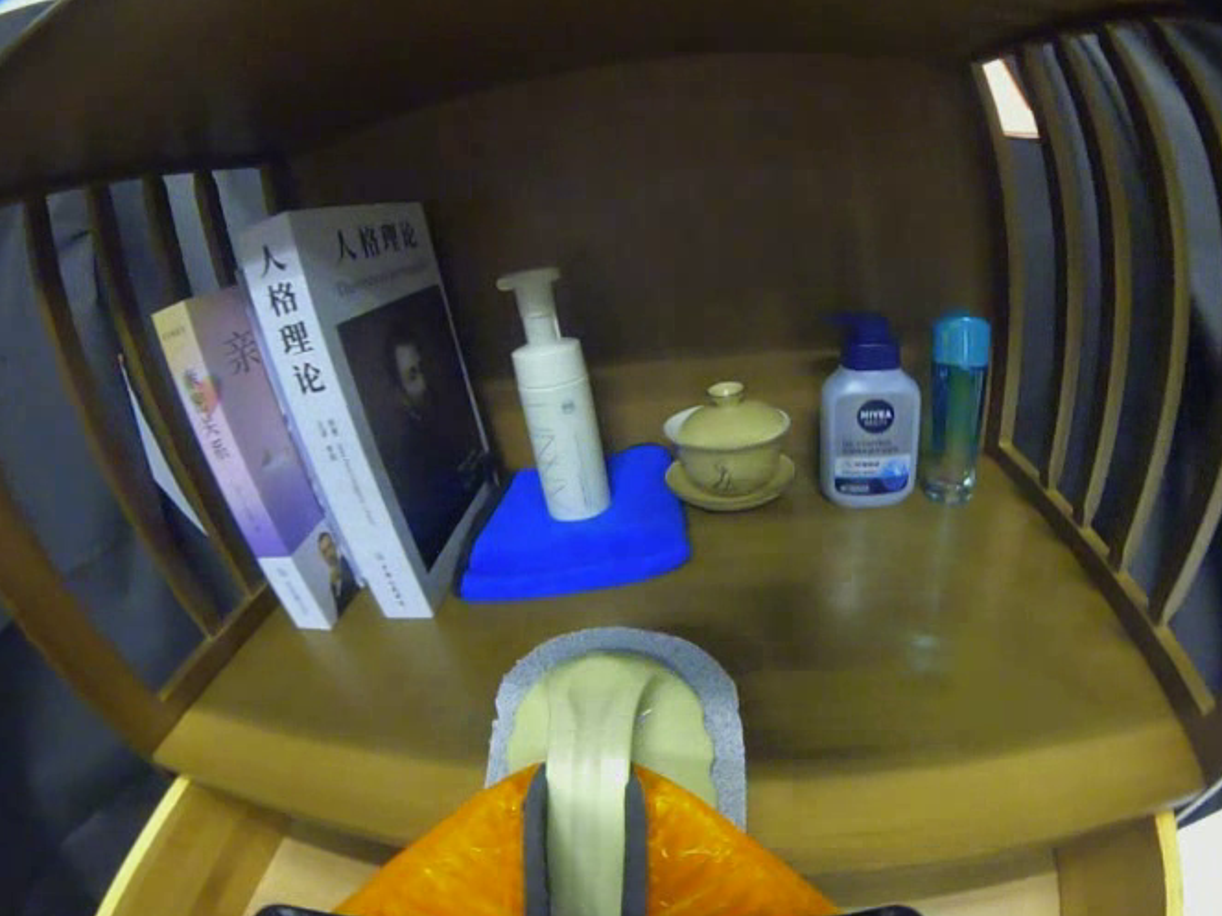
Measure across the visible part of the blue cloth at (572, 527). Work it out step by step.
True span ≈ 13.0 cm
Edges: (475, 548), (680, 504)
Apparent span = √((680 - 475)² + (548 - 504)²) = 210 px
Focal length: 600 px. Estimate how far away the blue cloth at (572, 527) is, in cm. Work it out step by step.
Distance = focal length · true span / apparent span = 600 · 13.0 / 210 = 37.1 cm
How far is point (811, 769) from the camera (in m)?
0.214
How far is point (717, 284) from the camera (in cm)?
38.4
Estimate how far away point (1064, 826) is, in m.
0.150
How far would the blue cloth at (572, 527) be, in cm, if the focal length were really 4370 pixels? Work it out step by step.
Distance = focal length · true span / apparent span = 4370 · 13.0 / 210 = 270.5 cm
